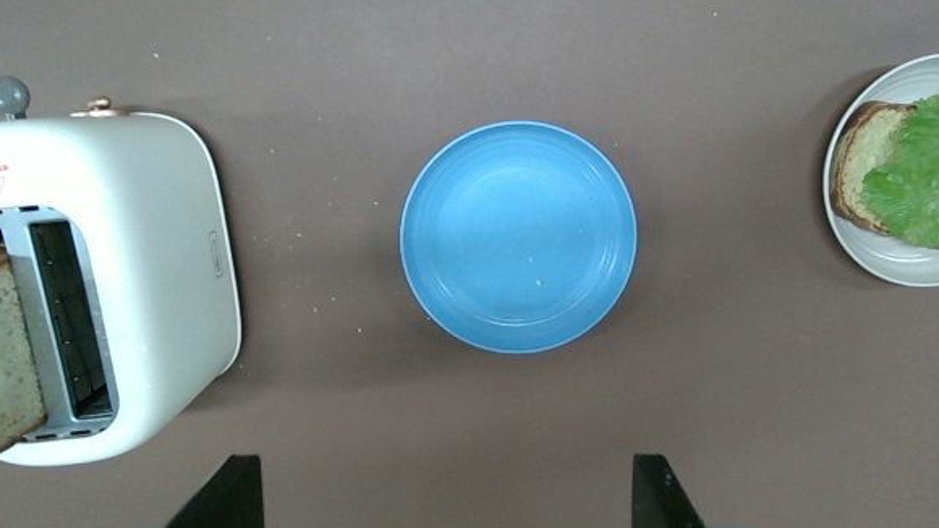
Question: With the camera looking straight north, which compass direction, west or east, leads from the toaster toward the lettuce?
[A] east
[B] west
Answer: [A] east

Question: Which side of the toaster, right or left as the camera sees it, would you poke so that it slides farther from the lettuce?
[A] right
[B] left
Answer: [A] right

